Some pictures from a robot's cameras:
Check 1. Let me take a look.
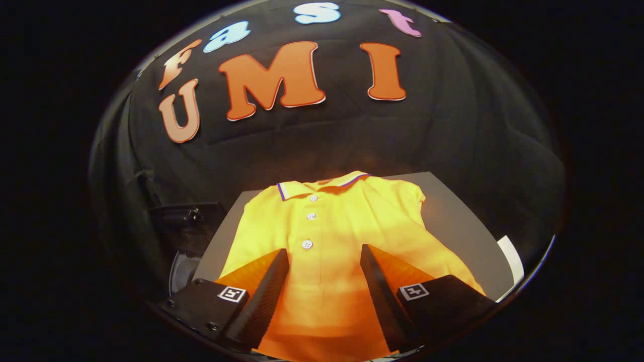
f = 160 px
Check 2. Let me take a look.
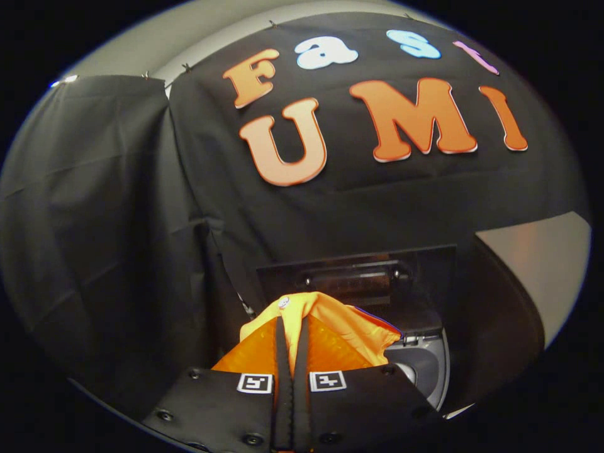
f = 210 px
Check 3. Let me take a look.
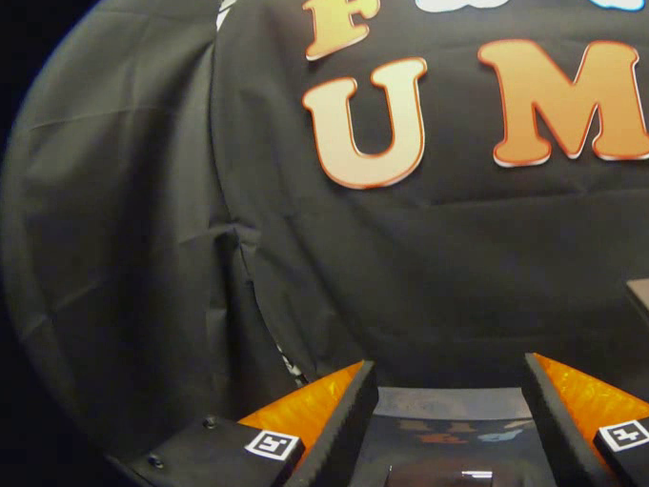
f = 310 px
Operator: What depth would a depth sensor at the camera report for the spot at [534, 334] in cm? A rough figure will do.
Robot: 59
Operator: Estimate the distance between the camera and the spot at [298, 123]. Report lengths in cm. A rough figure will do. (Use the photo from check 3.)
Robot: 79
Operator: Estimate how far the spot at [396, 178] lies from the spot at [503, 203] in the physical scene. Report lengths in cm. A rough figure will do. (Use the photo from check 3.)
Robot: 25
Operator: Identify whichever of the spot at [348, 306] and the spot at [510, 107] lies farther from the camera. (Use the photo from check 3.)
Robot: spot at [348, 306]
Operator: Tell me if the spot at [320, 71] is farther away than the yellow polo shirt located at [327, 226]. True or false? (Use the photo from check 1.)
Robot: true
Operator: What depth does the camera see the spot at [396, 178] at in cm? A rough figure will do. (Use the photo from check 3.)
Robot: 67
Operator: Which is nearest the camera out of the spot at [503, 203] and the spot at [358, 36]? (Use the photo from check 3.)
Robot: spot at [503, 203]
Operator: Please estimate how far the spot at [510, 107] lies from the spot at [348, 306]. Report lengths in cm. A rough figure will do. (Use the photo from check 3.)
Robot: 70
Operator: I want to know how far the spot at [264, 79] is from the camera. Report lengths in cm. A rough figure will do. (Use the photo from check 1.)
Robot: 44
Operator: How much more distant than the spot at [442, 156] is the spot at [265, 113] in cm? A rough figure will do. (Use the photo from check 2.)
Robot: 16
